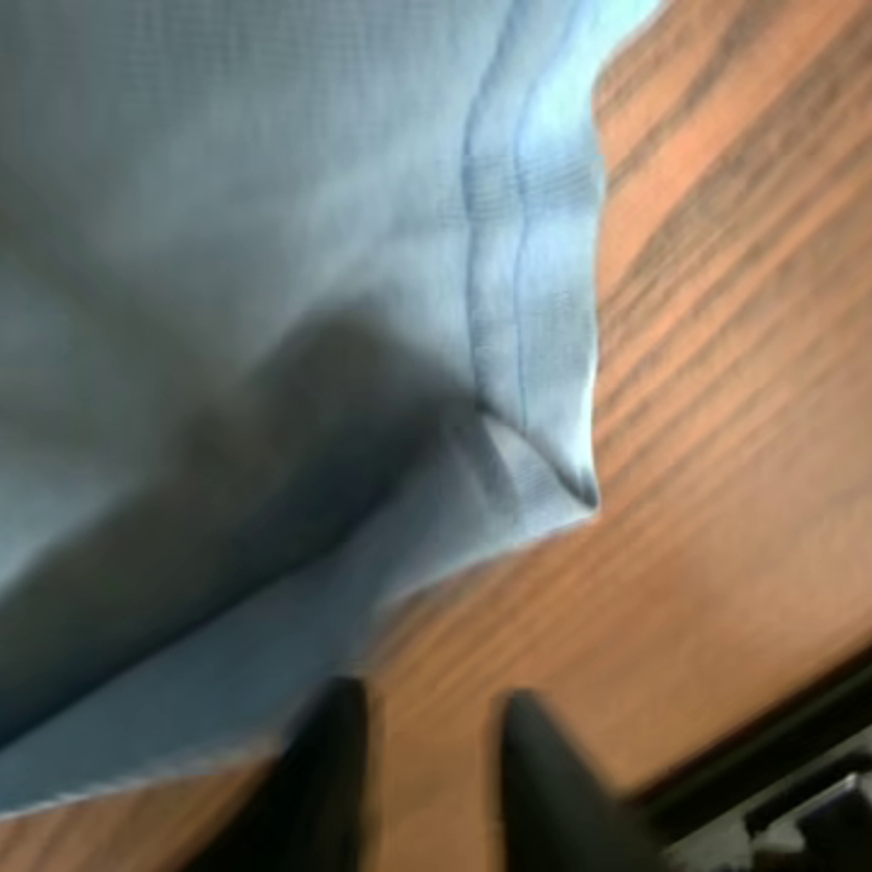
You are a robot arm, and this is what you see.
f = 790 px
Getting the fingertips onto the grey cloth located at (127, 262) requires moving 3.1 cm left, 5.3 cm up and 1.0 cm forward.
